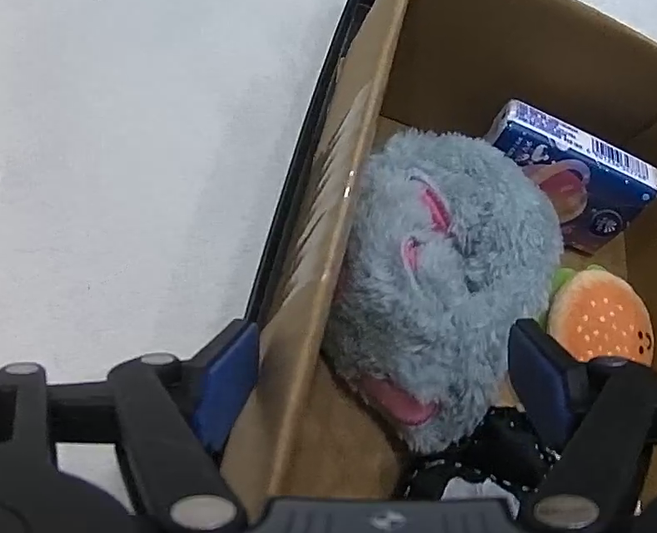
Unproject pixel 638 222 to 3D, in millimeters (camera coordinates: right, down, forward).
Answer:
(135, -17, 248)

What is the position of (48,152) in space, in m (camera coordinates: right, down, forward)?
(-0.116, -0.043, 0.234)

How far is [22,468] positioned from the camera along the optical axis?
0.222 feet

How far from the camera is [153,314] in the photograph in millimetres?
218

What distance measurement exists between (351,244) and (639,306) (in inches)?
4.68

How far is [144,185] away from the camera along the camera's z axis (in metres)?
0.237

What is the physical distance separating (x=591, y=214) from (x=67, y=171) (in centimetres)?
20.7

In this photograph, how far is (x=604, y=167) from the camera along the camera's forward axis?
207mm

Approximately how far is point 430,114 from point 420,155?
0.065m

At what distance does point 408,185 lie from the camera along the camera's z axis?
0.596 feet

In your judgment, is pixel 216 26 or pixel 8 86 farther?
pixel 216 26

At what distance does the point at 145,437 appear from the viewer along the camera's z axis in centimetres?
8.1

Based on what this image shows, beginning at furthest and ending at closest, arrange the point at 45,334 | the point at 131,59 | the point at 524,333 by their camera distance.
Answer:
1. the point at 131,59
2. the point at 45,334
3. the point at 524,333

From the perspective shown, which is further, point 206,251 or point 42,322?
point 206,251

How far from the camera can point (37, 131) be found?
0.236 metres

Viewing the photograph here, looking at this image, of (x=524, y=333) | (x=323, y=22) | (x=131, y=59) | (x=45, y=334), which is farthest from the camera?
(x=323, y=22)

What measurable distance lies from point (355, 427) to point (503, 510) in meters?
0.143

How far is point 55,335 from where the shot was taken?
8.14 inches

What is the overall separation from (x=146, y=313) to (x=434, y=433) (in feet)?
0.357

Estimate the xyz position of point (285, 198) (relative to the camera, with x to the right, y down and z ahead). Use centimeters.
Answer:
(-1.5, -2.3, 21.1)

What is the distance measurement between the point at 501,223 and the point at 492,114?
0.261 ft

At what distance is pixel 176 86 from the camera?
0.847ft

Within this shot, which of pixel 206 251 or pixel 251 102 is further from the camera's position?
pixel 251 102
